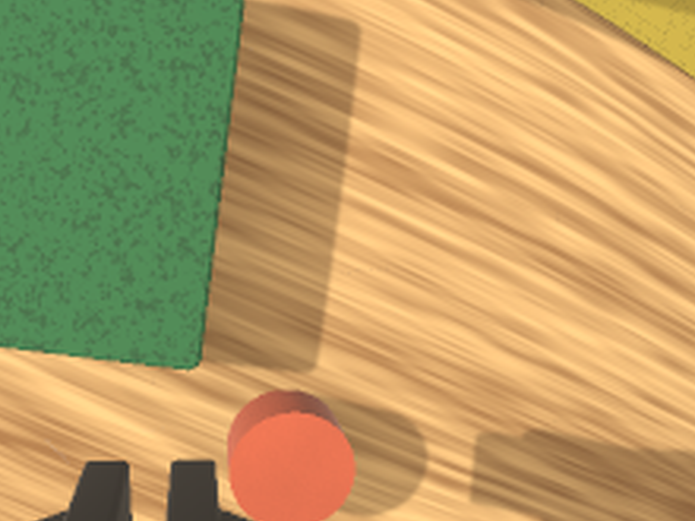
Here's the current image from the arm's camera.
please estimate depth for the cap at (289, 459)
I need it in millimetres. Answer: 207 mm
Checking: how far is pixel (178, 7) from my camera right now? I need it in millimetres. Answer: 182 mm
Pixel (20, 434) is further than the sponge at (96, 156) by how much? I need it in millimetres. Answer: 33 mm
